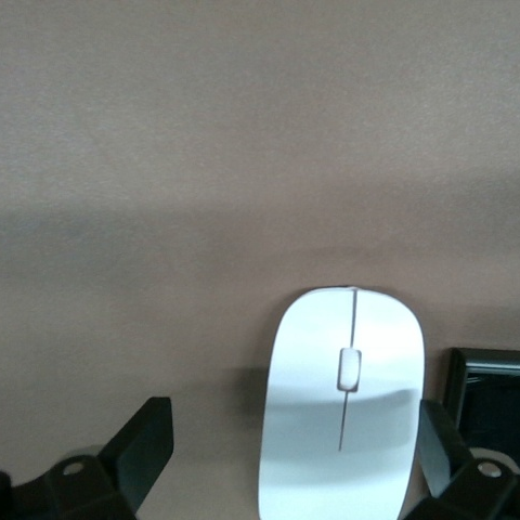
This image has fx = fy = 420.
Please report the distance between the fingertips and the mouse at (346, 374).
3.4 centimeters away.
